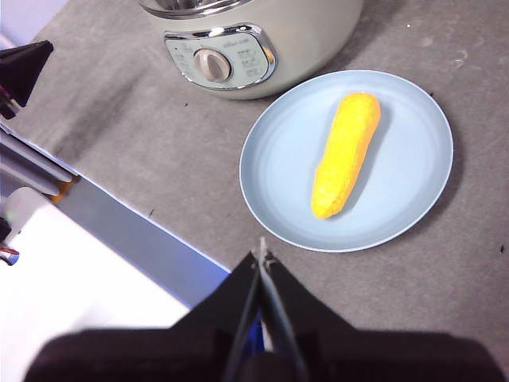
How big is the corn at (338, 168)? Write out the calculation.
Physical size ≈ 12.7 cm
Edge pixels: (321, 218), (365, 93)
Size in the image = sqrt((365 - 321)^2 + (218 - 93)^2) = 133 px
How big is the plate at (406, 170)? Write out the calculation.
Physical size ≈ 19.6 cm
Edge pixels: (240, 180), (451, 142)
Size in the image = sqrt((451 - 240)^2 + (180 - 142)^2) = 214 px
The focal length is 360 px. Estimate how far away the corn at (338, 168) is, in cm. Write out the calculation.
Distance from the camera = focal length * physical size / size in the image = 360 * 12.7 / 133 = 34.4 cm
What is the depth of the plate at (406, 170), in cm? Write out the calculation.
Distance from the camera = focal length * physical size / size in the image = 360 * 19.6 / 214 = 33.0 cm
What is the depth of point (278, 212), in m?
0.350
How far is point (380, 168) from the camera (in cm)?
34.0
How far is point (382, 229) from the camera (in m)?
0.307
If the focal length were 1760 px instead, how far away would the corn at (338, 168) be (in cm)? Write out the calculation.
Distance from the camera = focal length * physical size / size in the image = 1760 * 12.7 / 133 = 168.1 cm
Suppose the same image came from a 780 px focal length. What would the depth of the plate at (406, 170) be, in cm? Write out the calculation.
Distance from the camera = focal length * physical size / size in the image = 780 * 19.6 / 214 = 71.4 cm
